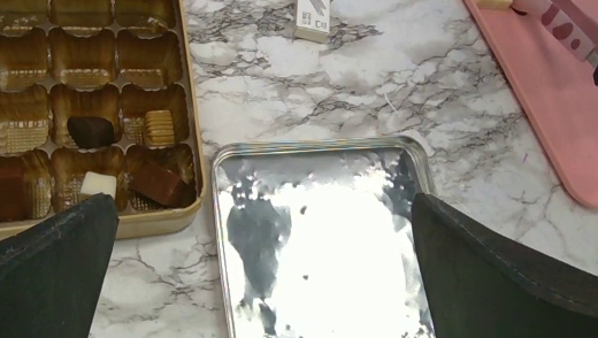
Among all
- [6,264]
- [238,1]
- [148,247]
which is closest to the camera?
[6,264]

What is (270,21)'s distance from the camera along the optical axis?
0.44 meters

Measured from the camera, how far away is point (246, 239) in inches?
14.42

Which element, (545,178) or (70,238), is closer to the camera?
(70,238)

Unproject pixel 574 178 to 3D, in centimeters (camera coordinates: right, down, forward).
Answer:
(26.4, 0.9, 48.2)

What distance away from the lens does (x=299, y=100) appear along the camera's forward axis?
1.380ft

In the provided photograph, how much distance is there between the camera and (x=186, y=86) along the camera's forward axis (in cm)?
33.5

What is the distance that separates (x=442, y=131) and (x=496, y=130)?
61 mm

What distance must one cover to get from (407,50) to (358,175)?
5.77 inches

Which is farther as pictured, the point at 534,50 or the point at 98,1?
the point at 534,50

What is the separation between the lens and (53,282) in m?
0.11

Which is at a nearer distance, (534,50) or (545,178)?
(545,178)

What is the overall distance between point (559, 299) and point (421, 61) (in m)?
0.43

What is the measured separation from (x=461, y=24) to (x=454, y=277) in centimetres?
45.2

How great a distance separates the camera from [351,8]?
47.2 centimetres

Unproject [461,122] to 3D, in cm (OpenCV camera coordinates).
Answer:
(15.1, -4.4, 46.6)

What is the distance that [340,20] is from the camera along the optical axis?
1.521ft

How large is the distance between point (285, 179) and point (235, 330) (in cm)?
11.7

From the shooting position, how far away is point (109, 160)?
0.32 metres

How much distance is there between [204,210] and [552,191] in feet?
1.07

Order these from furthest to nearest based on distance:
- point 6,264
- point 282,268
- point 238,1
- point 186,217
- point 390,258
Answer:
1. point 238,1
2. point 390,258
3. point 282,268
4. point 186,217
5. point 6,264

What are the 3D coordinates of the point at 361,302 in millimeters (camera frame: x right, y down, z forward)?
(46, 99, 377)

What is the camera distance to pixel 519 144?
47.9cm
